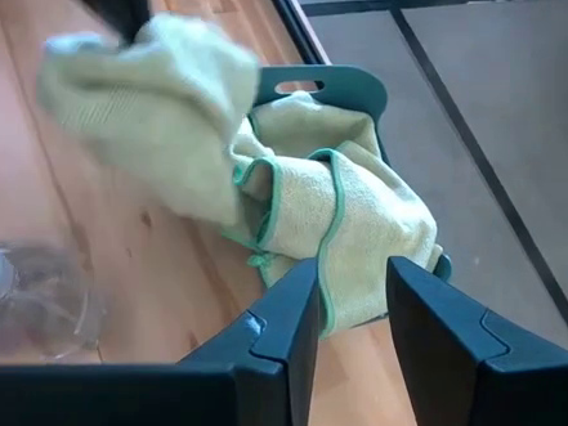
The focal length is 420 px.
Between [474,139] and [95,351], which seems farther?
[474,139]

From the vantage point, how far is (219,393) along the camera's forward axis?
0.112 feet

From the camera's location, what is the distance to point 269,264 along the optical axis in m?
0.342

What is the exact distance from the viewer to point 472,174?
5.667 feet

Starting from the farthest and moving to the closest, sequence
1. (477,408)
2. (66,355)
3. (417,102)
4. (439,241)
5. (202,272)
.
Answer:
1. (417,102)
2. (439,241)
3. (202,272)
4. (66,355)
5. (477,408)

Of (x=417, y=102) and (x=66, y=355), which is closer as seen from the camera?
(x=66, y=355)

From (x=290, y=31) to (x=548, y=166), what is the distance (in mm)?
1747

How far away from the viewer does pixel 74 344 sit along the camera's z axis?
0.336 metres

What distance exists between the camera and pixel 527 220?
5.623 feet

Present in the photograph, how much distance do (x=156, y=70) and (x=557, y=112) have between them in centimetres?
234.3

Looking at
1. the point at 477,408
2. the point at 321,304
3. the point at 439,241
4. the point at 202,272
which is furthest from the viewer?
the point at 439,241

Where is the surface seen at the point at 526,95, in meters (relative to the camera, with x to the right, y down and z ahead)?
(1.226, -0.594, 2.004)

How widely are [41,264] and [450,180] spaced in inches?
64.22

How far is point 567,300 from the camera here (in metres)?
1.615

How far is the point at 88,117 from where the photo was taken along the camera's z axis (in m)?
0.244

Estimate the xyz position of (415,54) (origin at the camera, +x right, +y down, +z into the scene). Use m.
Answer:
(0.618, -0.745, 1.913)

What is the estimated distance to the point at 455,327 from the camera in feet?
0.220

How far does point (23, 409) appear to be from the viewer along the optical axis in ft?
0.117

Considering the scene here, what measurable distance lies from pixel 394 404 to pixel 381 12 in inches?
76.82

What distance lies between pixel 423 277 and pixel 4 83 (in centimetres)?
55.7

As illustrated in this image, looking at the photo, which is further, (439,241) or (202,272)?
(439,241)

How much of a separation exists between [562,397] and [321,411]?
44.7 cm

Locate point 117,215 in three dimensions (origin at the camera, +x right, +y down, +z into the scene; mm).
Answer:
(-178, 3, 472)
